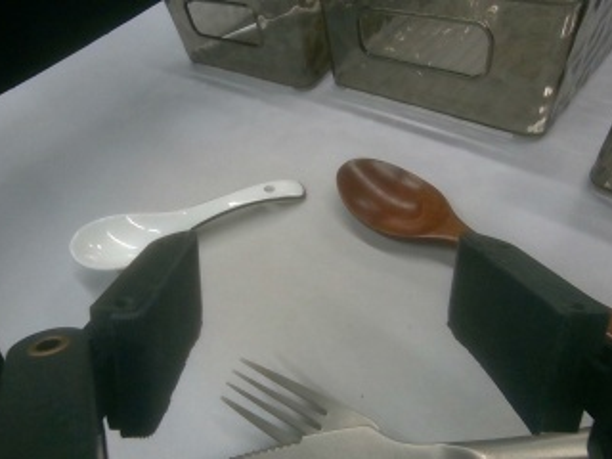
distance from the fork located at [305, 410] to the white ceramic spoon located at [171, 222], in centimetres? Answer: 13.0 cm
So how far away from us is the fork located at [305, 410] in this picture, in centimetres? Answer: 16.7 cm
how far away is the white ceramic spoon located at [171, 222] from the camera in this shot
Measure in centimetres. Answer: 23.7 cm
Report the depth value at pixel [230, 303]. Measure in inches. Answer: 8.2 in
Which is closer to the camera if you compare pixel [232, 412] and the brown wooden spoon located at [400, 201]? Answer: pixel [232, 412]
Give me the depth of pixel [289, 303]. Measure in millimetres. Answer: 201 mm
